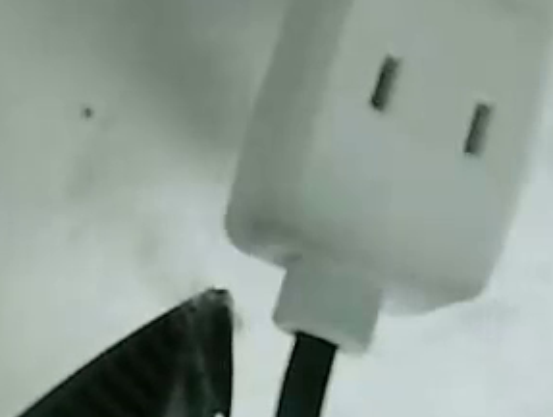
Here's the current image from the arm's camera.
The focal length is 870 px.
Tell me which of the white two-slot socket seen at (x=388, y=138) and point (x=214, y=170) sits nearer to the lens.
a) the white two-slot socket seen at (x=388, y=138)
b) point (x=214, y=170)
a
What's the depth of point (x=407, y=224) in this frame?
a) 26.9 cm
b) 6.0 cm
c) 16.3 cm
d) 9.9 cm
d
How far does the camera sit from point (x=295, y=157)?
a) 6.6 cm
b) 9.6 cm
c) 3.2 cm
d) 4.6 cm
b
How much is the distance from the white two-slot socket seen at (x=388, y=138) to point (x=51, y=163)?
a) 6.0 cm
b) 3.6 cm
a
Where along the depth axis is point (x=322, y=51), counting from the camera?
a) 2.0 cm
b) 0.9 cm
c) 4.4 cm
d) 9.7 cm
d
